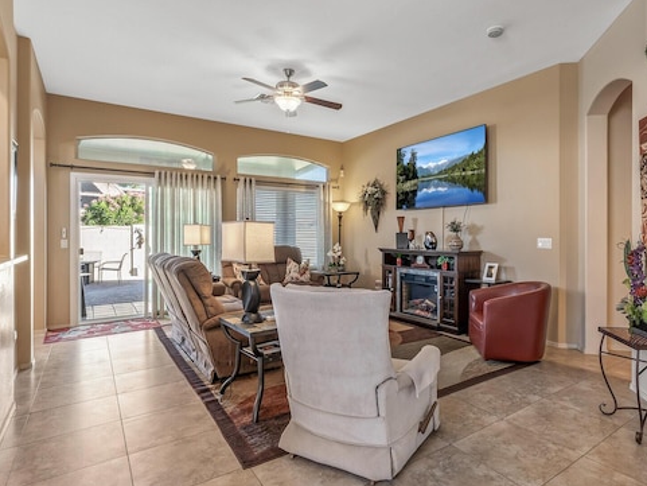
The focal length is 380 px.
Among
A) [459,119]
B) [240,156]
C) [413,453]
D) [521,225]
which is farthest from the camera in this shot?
[240,156]

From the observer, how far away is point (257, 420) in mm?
2685

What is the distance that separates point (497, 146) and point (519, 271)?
162 centimetres

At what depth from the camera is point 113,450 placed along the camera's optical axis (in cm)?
246

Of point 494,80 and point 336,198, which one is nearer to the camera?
point 494,80

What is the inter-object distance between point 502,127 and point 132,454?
4857mm

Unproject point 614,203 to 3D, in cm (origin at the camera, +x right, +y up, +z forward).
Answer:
(307, 41, 367)

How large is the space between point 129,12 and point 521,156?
167 inches

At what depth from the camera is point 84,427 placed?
2764mm

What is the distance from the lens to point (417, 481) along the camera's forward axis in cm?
195

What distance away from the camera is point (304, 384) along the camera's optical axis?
2.09m

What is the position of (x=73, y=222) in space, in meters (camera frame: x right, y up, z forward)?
(-3.40, 0.28, 5.64)

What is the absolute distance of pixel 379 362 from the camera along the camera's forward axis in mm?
1855

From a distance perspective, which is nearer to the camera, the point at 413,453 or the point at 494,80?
the point at 413,453

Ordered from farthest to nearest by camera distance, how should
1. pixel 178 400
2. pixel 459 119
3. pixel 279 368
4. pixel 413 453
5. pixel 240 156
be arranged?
pixel 240 156 > pixel 459 119 > pixel 279 368 > pixel 178 400 > pixel 413 453

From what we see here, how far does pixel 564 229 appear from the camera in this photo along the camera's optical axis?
3.91 m

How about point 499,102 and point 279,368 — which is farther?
point 499,102

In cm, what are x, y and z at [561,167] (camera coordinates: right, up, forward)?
(265, 84, 391)

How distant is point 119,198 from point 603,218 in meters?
6.73

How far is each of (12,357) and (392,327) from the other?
12.8 ft

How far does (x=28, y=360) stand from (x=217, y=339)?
203 centimetres

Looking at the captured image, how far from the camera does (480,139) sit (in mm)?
4737

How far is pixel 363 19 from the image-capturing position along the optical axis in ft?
10.9
